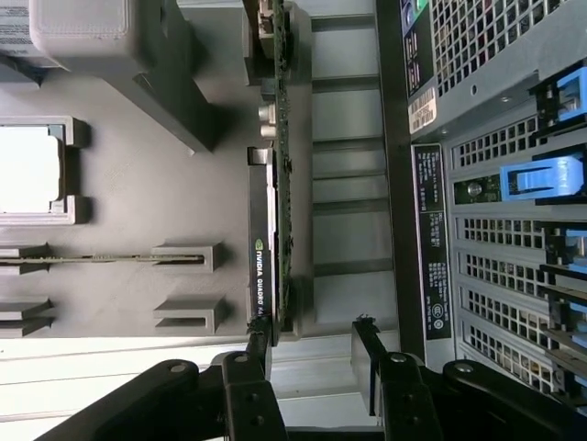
viewer distance to the gpu at (261, 221) = 6.2 inches
farther from camera (the surface at (313, 130) vs the little blue plastic latch at (546, 175)) = the surface at (313, 130)
3D distance between the little blue plastic latch at (546, 175) and the gpu at (261, 221) = 4.1 inches
the surface at (381, 199) depth (from camera) = 9.3 inches
the surface at (372, 288) camera range = 9.4 inches
